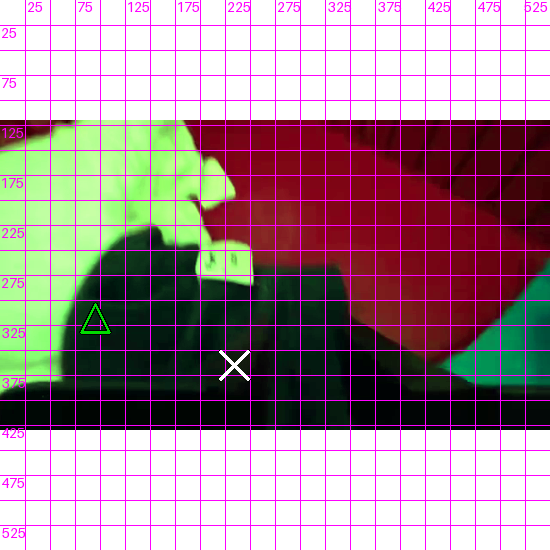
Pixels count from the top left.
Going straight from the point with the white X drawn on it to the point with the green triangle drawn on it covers 0.128 meters.
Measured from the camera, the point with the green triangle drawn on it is 0.155 meters away.
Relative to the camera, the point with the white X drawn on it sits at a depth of 0.065 meters.
